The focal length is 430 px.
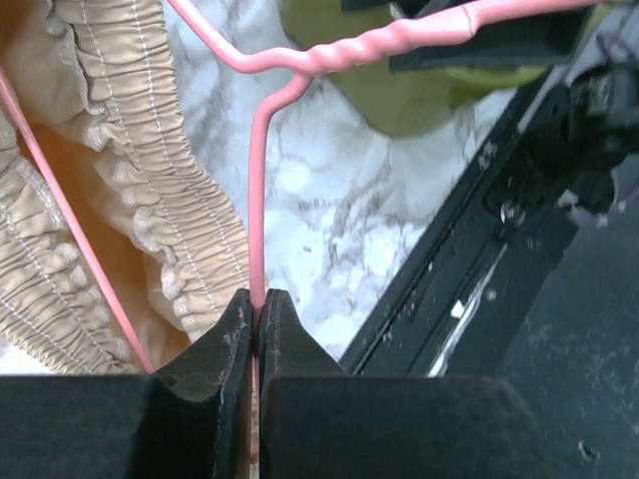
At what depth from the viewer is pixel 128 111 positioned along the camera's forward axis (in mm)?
169

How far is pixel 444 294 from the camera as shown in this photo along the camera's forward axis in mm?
480

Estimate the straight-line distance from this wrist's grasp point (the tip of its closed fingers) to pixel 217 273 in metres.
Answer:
0.059

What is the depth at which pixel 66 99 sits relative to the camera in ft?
0.544

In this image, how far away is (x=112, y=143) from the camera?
17.4 cm

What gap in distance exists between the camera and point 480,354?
0.475 metres

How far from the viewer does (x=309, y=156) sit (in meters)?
0.472

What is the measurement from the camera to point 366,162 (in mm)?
487

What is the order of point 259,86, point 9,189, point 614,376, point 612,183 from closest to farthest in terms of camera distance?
point 9,189
point 259,86
point 614,376
point 612,183

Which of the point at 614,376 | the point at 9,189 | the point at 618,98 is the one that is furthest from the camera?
the point at 614,376

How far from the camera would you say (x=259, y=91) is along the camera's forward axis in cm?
47.2

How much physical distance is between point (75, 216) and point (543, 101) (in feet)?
1.839

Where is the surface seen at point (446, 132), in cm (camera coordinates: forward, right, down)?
(51.6, 14.7, -12.5)

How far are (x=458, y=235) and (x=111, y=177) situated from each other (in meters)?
0.400

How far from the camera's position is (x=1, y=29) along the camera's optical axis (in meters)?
0.147

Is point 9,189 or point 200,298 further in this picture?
point 200,298

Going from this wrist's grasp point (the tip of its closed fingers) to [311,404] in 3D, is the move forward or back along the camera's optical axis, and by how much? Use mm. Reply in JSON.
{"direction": "back", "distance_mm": 115}

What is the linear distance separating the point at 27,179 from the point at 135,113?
0.051 m

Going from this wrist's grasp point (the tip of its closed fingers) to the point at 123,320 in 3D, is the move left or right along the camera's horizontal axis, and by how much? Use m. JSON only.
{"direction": "left", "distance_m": 0.068}

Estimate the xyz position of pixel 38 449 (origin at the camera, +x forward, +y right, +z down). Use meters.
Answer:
(0.029, -0.020, 0.015)

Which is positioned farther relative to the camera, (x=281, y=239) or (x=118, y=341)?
(x=281, y=239)

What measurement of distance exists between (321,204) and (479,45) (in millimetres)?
280

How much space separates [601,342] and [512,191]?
0.199 m

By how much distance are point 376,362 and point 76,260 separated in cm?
34.1

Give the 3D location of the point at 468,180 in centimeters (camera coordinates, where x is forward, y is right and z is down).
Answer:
(51.3, 17.1, -6.8)

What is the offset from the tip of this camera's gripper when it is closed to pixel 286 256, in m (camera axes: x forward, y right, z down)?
(0.300, -0.017, -0.002)

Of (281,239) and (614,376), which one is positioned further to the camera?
(614,376)
